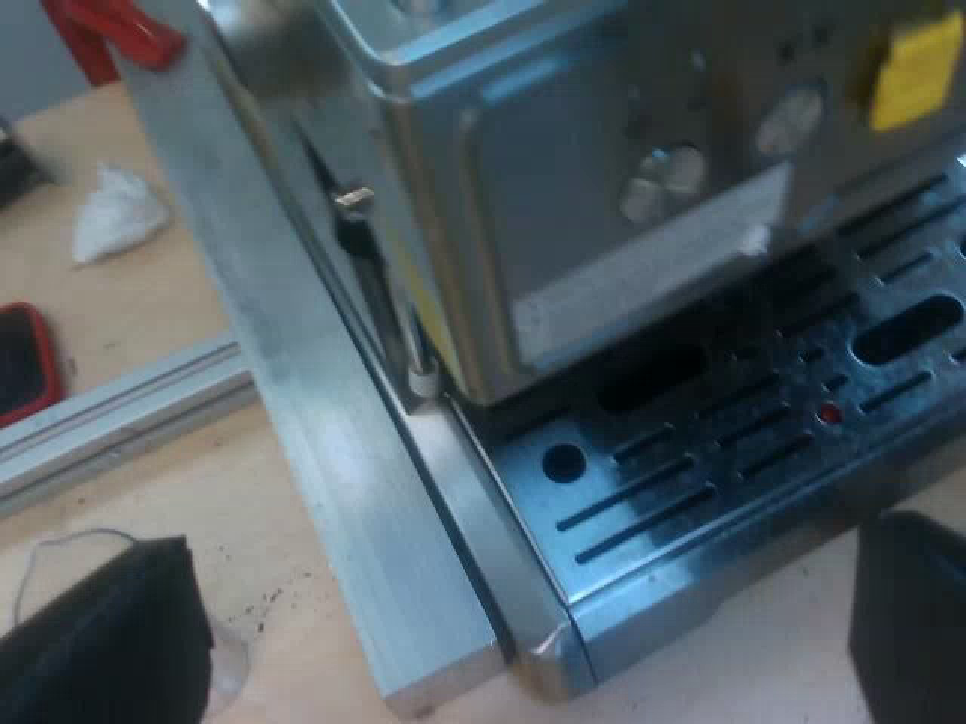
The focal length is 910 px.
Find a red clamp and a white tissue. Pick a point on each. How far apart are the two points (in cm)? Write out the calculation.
Red clamp: pixel (148, 44), depth ≈ 53.0 cm
White tissue: pixel (123, 214), depth ≈ 52.7 cm
Offset in the image plane ≈ 10.0 cm
Depth offset = 53.0 - 52.7 = 0.3 cm
Distance = sqrt(offset in the image plane^2 + depth offset^2) = sqrt(10.0^2 + 0.3^2) = 10.0 cm
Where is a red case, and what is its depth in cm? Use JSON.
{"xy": [52, 392], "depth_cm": 48.1}
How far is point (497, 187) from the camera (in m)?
0.168
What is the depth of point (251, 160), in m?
0.498
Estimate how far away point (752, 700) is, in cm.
39.2
